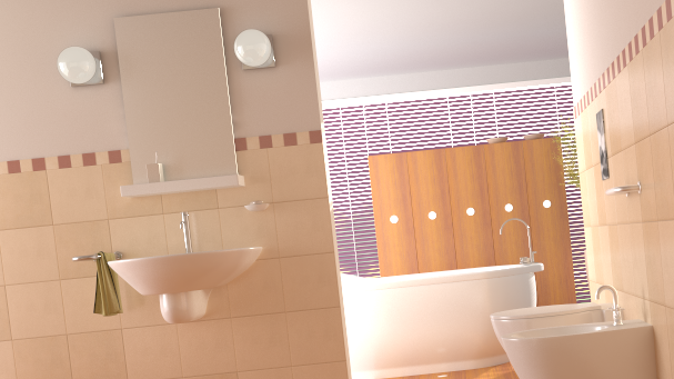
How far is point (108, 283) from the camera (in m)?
4.573
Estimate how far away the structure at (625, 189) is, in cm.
344.3
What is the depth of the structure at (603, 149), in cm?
403.4
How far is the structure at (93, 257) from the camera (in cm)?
461.3
